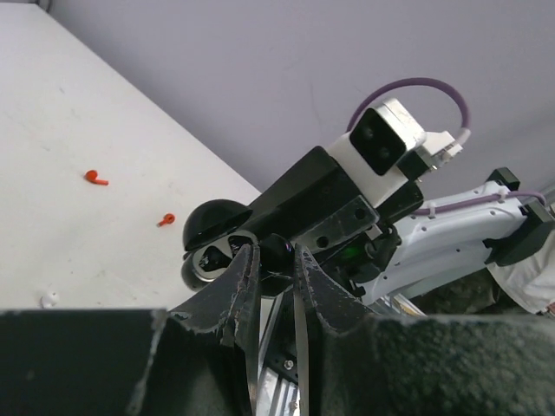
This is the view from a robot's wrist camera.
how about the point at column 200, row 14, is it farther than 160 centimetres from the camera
no
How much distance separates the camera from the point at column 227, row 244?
19.2 centimetres
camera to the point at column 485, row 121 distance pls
65.4 centimetres
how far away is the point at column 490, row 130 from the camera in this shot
66.0 centimetres
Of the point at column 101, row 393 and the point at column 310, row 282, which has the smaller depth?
the point at column 101, row 393
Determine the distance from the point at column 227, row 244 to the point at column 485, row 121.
66.0 centimetres
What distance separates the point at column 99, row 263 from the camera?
42.1 centimetres
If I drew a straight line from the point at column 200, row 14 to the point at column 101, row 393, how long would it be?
75.2 centimetres
